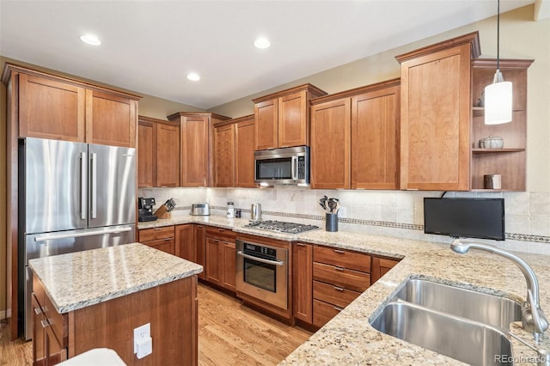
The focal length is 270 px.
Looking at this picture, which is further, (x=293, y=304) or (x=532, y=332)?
(x=293, y=304)

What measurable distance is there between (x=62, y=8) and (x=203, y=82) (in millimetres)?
1693

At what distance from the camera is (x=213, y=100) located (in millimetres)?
4434

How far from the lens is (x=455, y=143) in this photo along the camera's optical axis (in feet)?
6.78

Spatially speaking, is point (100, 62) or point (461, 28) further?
point (100, 62)

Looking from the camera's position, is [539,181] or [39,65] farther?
[39,65]

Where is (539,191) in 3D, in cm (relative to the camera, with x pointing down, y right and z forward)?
(6, 201, 202)

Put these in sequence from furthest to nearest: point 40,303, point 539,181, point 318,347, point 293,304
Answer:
point 293,304 > point 539,181 > point 40,303 > point 318,347

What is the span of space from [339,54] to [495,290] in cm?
249

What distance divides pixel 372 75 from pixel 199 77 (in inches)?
84.0

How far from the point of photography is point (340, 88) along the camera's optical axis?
312 cm

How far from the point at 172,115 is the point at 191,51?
66.8 inches

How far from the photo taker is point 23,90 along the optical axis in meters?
2.51

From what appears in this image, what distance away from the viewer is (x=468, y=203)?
2160 millimetres

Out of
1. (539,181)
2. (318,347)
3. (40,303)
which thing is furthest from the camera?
(539,181)

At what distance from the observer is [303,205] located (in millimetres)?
3461

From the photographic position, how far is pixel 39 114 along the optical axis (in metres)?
2.60

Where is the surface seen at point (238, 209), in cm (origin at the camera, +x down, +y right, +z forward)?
(42, -58, 423)

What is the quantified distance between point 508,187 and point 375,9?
1.77 m

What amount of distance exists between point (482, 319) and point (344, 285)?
1155 mm

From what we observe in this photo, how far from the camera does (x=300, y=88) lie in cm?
302

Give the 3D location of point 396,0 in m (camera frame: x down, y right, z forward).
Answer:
(-1.38, 0.92, 2.00)

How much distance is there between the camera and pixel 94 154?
9.35ft
